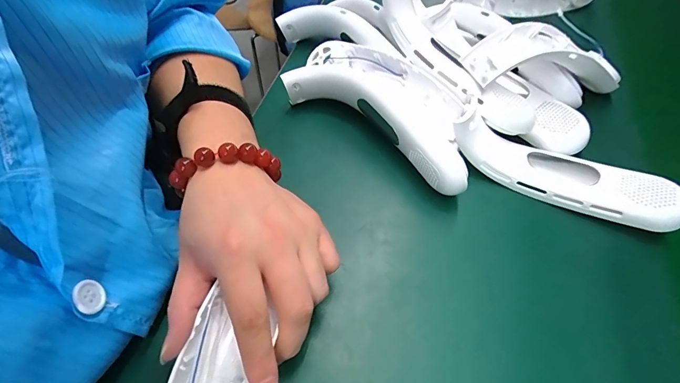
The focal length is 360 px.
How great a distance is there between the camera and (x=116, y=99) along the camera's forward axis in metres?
0.232

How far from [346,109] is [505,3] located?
11.36 inches

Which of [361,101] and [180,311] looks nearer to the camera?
[180,311]

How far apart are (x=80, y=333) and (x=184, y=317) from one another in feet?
0.181

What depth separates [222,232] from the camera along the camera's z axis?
0.692ft

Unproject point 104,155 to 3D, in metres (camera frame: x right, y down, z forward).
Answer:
(-0.144, -0.022, 0.221)

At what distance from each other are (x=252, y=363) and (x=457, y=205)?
0.691ft

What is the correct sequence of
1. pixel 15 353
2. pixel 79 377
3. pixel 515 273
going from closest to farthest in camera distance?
pixel 15 353 → pixel 79 377 → pixel 515 273

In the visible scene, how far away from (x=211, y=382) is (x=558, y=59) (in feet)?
1.238

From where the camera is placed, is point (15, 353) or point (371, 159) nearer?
point (15, 353)

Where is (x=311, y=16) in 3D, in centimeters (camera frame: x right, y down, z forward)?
(-3.1, -19.5, 40.4)

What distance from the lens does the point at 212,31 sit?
0.318 meters

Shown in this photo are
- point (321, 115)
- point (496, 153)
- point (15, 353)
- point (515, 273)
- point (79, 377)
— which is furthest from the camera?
point (321, 115)

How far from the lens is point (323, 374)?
24.9 cm

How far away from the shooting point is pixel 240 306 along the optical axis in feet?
0.645

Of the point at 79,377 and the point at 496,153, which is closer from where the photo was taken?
the point at 79,377

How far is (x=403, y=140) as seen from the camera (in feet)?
1.039

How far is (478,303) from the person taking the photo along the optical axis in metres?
0.280

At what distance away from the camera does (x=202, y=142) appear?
274 mm

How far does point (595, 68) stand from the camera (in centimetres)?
33.3

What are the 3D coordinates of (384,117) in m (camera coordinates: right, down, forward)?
(0.040, -0.066, 0.322)

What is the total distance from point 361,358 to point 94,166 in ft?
0.706

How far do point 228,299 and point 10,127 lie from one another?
126 millimetres
